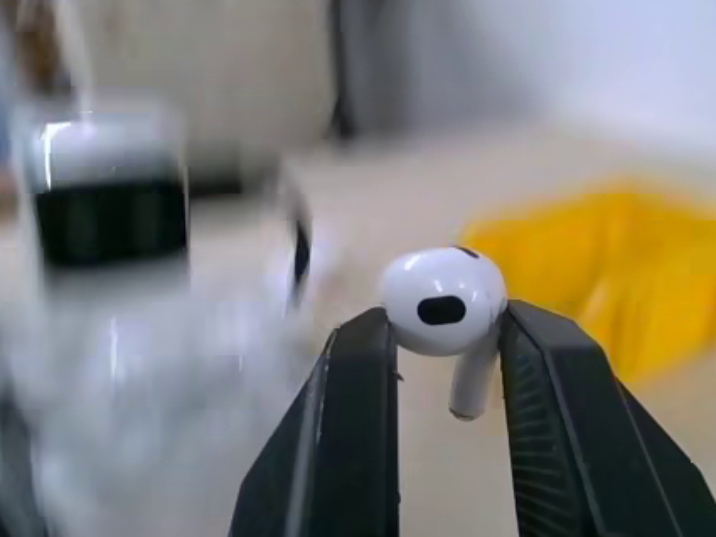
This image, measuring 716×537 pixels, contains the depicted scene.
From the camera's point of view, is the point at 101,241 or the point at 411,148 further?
the point at 411,148

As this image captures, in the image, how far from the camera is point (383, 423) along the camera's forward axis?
0.220 ft

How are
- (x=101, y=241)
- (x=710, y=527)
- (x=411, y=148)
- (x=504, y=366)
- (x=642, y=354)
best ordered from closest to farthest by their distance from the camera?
(x=710, y=527) → (x=504, y=366) → (x=101, y=241) → (x=642, y=354) → (x=411, y=148)

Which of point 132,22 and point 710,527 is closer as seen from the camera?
point 710,527

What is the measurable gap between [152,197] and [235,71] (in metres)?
0.807

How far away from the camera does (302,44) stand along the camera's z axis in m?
0.977

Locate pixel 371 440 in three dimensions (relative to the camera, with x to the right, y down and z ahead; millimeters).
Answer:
(1, 17, 65)

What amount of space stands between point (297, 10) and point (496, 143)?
1.150ft

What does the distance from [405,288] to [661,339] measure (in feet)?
0.936

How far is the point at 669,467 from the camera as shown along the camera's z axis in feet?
0.204

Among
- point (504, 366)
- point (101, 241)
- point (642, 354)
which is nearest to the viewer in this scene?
point (504, 366)

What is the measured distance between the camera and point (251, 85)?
37.81 inches

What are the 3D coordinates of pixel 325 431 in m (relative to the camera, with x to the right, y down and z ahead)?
(-0.003, 0.016, 0.067)

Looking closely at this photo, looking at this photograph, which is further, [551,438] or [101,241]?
[101,241]

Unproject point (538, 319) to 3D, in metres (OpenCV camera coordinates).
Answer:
(0.024, 0.007, 0.088)

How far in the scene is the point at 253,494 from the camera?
0.212 ft

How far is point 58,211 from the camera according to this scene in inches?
7.96

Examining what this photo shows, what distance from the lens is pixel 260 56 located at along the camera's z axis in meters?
0.956

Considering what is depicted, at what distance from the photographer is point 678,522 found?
0.058 meters

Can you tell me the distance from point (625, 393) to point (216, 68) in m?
0.938

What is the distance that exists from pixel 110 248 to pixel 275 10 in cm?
82.9

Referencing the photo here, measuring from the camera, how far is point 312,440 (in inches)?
2.64

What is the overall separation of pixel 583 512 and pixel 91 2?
0.963m
